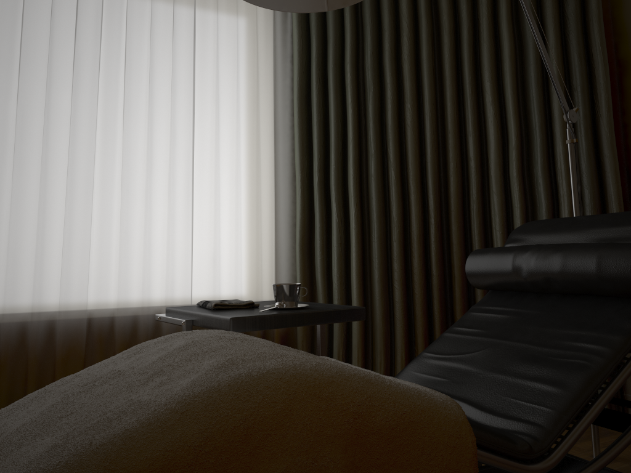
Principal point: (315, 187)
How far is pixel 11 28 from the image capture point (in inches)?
93.7

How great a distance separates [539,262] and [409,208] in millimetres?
1171

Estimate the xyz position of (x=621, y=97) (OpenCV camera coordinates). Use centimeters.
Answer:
(145, -43, 257)

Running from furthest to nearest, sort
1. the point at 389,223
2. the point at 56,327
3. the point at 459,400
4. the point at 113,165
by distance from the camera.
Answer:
1. the point at 389,223
2. the point at 113,165
3. the point at 56,327
4. the point at 459,400

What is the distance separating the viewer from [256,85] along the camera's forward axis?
286 centimetres

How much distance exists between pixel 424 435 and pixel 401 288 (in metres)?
1.67

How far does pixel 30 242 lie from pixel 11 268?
0.43ft

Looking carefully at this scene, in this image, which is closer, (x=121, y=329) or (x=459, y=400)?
(x=459, y=400)

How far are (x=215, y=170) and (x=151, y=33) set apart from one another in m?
0.73

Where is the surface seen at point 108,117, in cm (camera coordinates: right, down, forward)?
(-96, -33, 252)

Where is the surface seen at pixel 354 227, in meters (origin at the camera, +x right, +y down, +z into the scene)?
(0.19, 0.19, 2.64)

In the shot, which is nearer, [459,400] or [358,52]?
[459,400]

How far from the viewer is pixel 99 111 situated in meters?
2.53

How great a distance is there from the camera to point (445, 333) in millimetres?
1635

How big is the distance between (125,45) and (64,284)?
1.14 meters

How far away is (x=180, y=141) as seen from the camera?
8.72 feet

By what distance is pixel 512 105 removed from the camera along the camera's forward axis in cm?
253

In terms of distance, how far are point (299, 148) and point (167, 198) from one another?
710 millimetres

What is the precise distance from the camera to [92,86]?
250cm

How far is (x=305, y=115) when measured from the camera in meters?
2.85

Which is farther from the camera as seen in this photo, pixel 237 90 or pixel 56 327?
pixel 237 90

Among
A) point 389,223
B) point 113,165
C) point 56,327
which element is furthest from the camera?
point 389,223

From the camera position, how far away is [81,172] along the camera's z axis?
243cm
